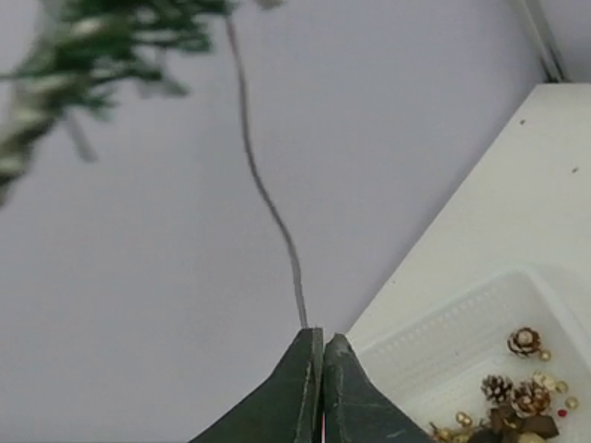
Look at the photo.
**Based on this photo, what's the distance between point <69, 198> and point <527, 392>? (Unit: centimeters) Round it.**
56 cm.

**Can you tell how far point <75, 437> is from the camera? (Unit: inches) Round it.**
28 in.

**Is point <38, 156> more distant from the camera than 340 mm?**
Yes.

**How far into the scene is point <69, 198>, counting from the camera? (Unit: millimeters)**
684 mm.

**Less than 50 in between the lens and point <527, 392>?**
Yes.

